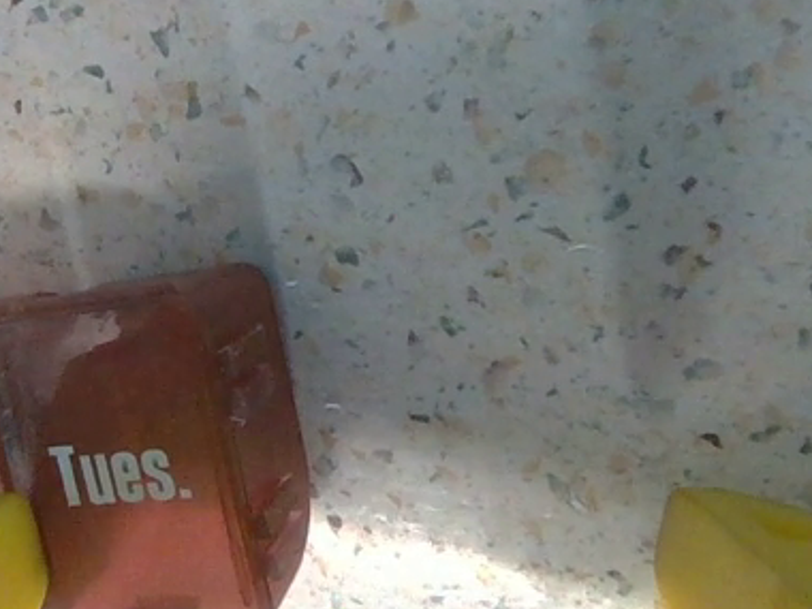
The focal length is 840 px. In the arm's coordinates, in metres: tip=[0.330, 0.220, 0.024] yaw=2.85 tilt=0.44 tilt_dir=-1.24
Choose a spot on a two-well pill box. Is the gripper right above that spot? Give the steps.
Two-well pill box: at (148, 449)
Spot straight below the gripper: (372, 484)
Gap right in the image: about -0.019 m
Gap up in the image: about 0.011 m
Image right, in the arm's axes = (cos(yaw), sin(yaw)) = (cos(2.85), sin(2.85)) = (-0.958, 0.287)
Image up, in the arm's axes = (-sin(yaw), cos(yaw)) = (-0.287, -0.958)
Move = gap right * image right + gap up * image up = -0.019 * (-0.958, 0.287) + 0.011 * (-0.287, -0.958) = (0.015, -0.016) m
Goal = tip + move = (0.330, 0.220) + (0.015, -0.016) = (0.345, 0.204) m
Length of the move = sqrt(0.015^2 + (-0.016)^2) = 0.022 m
Lined up (within 0.02 m)? 0.022 >= 0.02, so no
